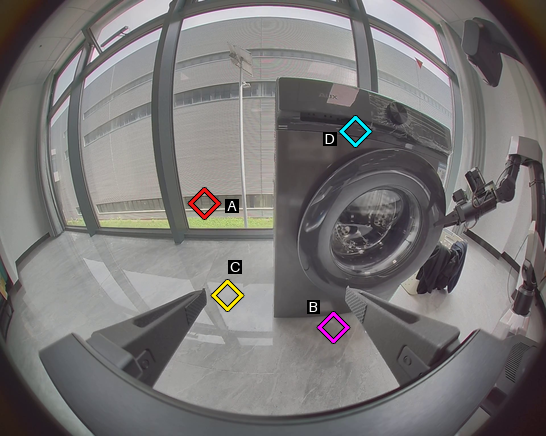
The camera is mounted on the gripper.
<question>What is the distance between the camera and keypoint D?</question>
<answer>~10.9 inches</answer>
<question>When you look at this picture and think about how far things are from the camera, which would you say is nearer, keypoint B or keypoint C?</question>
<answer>keypoint B</answer>
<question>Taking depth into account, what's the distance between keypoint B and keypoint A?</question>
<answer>~47.6 inches</answer>
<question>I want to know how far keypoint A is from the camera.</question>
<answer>~45.9 inches</answer>
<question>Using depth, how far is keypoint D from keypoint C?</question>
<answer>~33.7 inches</answer>
